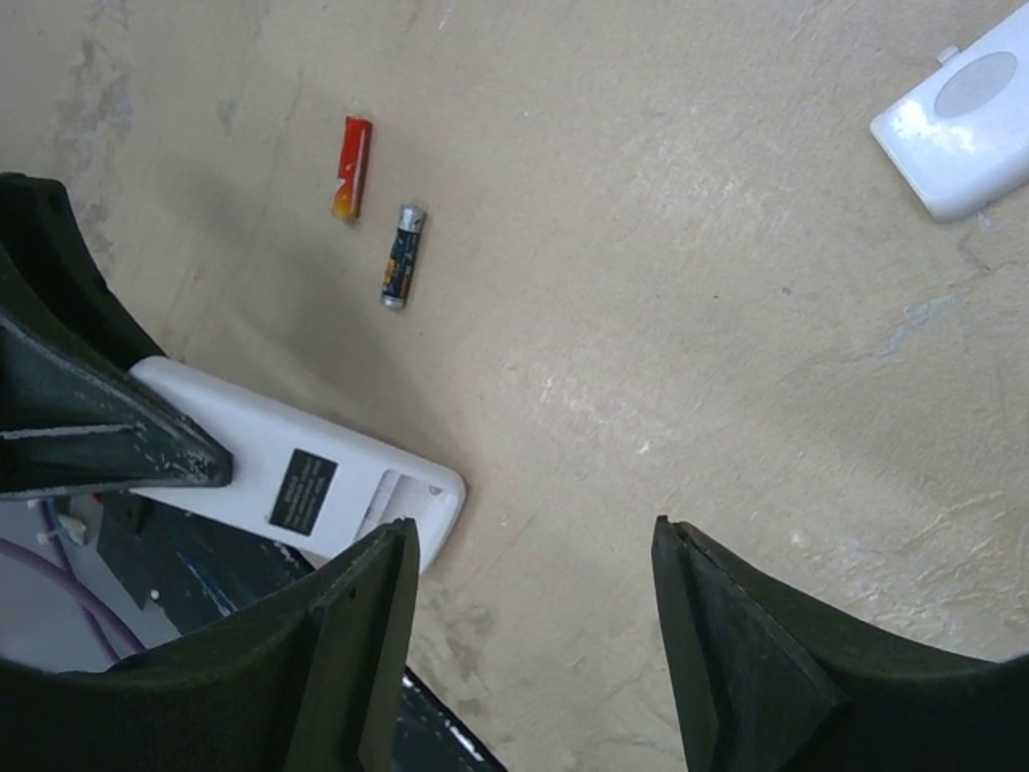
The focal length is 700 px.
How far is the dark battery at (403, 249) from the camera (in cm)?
28.8
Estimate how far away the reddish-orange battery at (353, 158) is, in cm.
29.2
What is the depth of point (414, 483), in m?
0.276
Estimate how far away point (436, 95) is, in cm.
27.6
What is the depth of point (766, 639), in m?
0.076
